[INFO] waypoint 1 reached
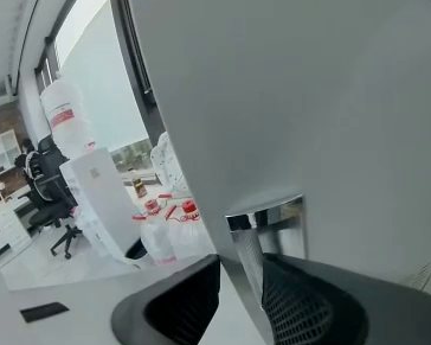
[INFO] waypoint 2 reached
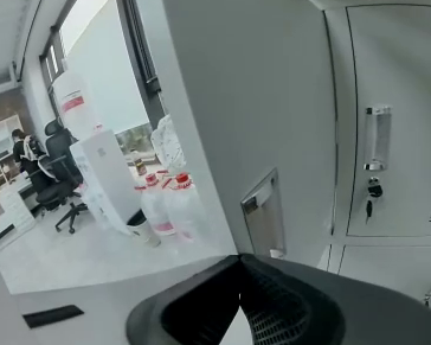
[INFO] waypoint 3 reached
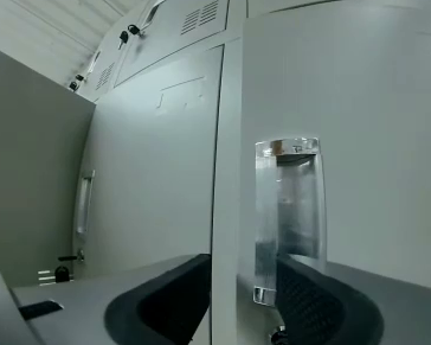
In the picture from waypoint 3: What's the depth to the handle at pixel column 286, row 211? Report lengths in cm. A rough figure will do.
11 centimeters
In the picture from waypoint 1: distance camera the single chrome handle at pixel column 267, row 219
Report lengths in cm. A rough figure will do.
9 centimeters
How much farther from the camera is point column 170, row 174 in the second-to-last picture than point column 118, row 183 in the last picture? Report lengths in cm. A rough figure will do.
89 centimeters
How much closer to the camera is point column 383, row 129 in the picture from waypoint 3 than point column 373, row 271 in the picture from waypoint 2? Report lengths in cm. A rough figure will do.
22 centimeters
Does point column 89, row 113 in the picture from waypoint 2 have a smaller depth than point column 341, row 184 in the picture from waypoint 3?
no
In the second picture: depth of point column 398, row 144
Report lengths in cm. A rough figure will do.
19 centimeters
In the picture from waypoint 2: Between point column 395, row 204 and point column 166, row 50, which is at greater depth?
point column 395, row 204
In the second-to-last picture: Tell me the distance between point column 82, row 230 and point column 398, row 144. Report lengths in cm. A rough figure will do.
243 centimeters
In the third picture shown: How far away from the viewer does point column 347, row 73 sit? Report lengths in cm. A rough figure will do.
11 centimeters
